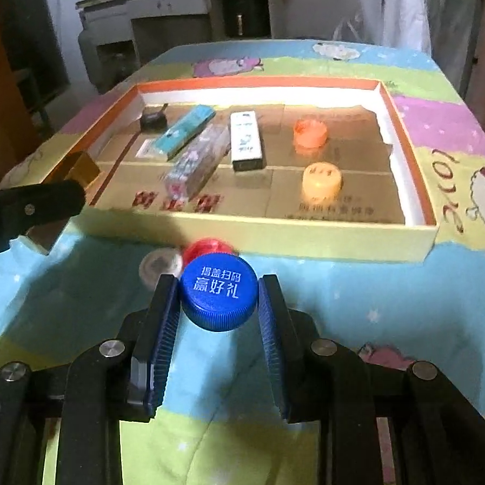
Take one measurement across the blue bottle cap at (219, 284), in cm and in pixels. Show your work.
True size ≈ 3.0 cm
Endpoints: (217, 252), (222, 332)
Size in the image = sqrt((222 - 217)^2 + (332 - 252)^2) = 80 px
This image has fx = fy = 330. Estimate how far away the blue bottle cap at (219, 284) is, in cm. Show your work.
Depth = focal length * true size / size in the image = 330 * 3.0 / 80 = 12.4 cm
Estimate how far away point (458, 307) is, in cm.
15.5
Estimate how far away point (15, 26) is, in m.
2.09
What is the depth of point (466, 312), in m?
0.15
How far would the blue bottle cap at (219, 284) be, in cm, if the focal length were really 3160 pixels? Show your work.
Depth = focal length * true size / size in the image = 3160 * 3.0 / 80 = 118.5 cm
